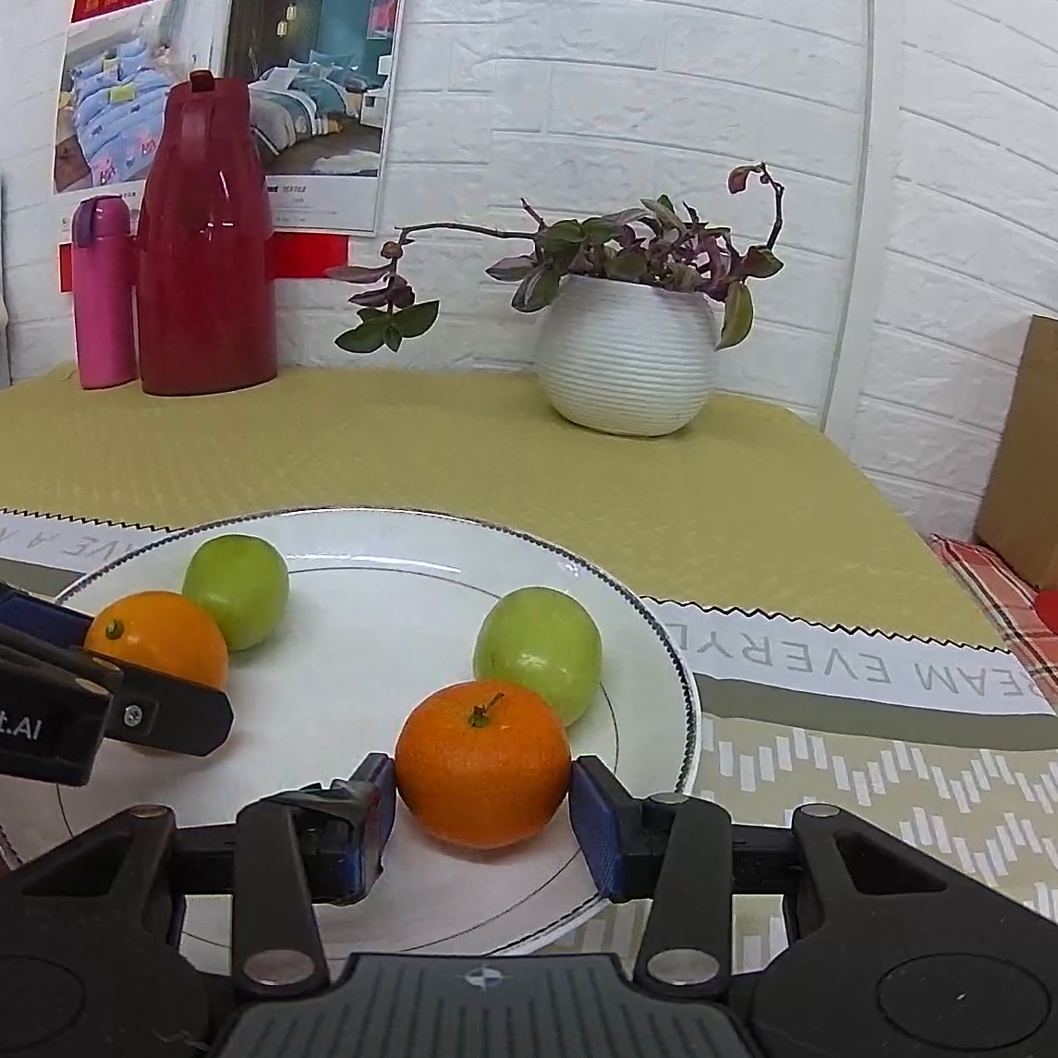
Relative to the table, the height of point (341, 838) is 6.4cm.
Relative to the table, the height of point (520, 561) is 2.8cm.
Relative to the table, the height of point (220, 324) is 5.8cm.
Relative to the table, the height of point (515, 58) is 31.4cm.
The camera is 14.4cm above the table.
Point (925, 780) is 0.0cm above the table.
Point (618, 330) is 7.9cm above the table.
